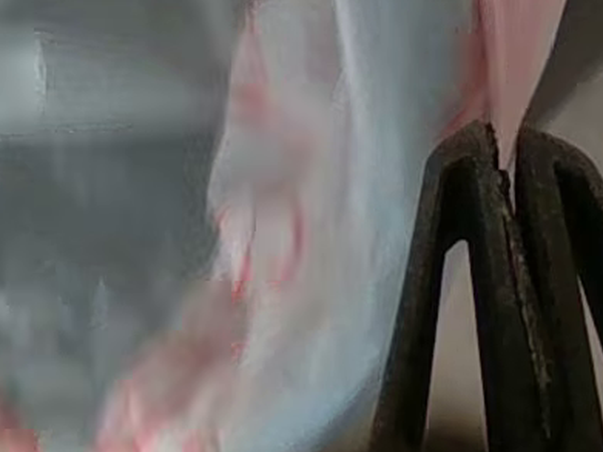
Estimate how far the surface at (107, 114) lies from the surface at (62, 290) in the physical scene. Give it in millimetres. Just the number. 68
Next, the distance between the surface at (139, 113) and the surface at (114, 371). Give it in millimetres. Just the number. 105
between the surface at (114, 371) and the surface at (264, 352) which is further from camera surface at (114, 371)
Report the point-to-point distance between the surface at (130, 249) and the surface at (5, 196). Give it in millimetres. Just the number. 42
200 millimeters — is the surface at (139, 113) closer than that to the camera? nope
